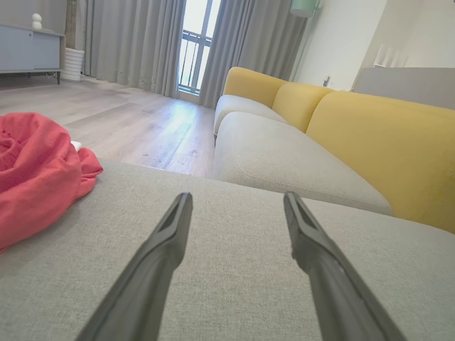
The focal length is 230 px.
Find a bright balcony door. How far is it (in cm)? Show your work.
Position in the image: (194, 47)
Edges: (181, 41), (209, 48)
Apparent size = √((209 − 181)² + (48 − 41)²) = 29 px
Actual size ≈ 43.2 cm
Depth = focal length × actual size ÷ apparent size = 230 × 43.2 ÷ 29 = 342.6 cm
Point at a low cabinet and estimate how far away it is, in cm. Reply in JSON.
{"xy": [4, 47], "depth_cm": 164.0}
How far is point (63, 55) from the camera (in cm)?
234.2
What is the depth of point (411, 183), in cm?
75.1
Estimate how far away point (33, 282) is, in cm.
18.7
